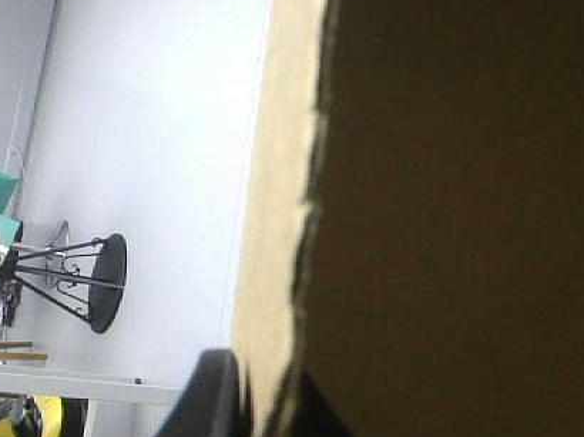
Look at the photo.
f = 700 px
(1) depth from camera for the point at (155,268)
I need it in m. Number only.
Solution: 2.77
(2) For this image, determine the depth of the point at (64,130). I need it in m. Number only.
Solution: 3.86
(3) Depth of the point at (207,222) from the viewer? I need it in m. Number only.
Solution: 2.51
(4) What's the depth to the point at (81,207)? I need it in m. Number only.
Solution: 3.48
